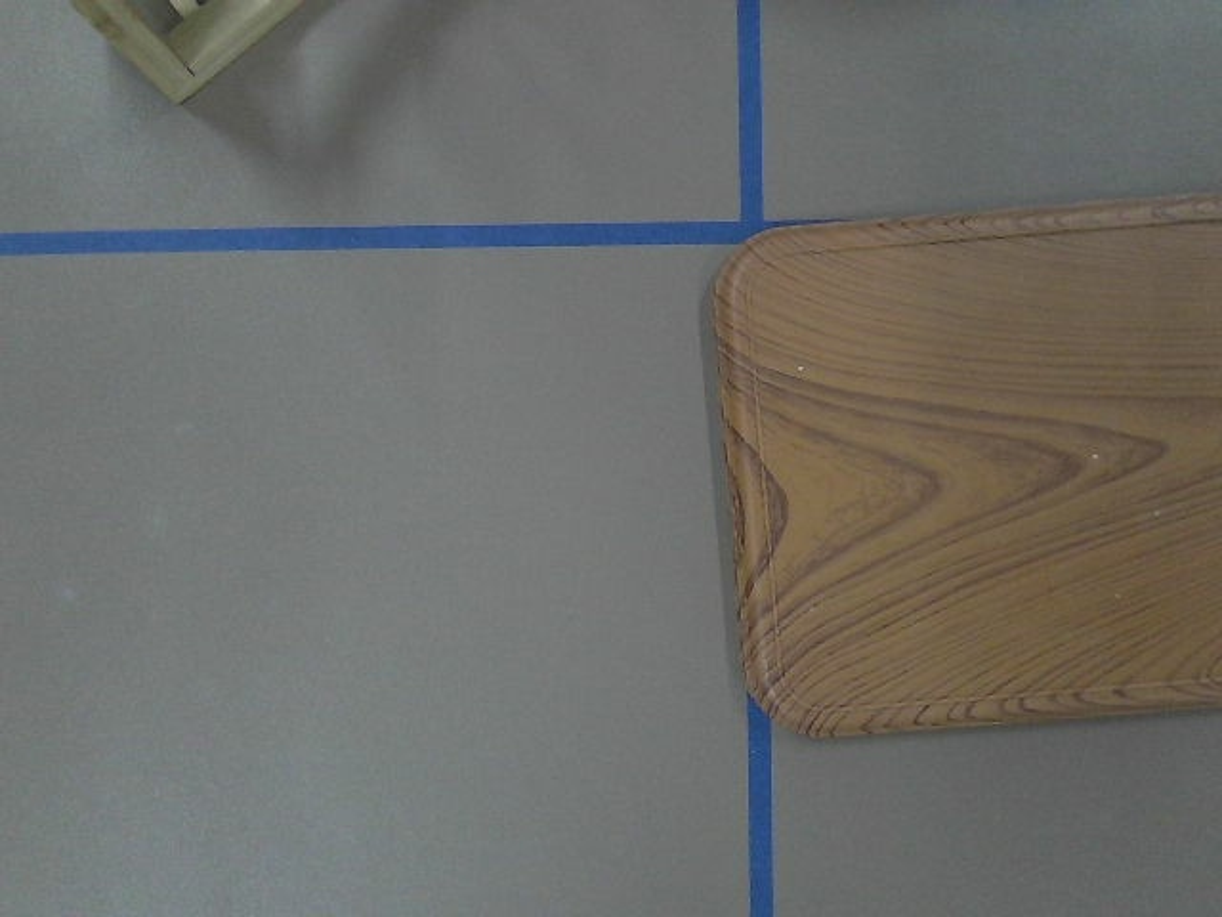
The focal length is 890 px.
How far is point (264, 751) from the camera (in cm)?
38.3
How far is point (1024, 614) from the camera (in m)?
0.368
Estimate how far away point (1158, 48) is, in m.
0.388
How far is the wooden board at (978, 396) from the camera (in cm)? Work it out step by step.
Real size ≈ 21.1 cm
Edges: (964, 216), (1004, 721)
Size in pixels = √((1004 - 964)² + (721 - 216)²) = 507 px
Distance from the camera = focal length · real size / size in pixels = 890 · 21.1 / 507 = 37.0 cm
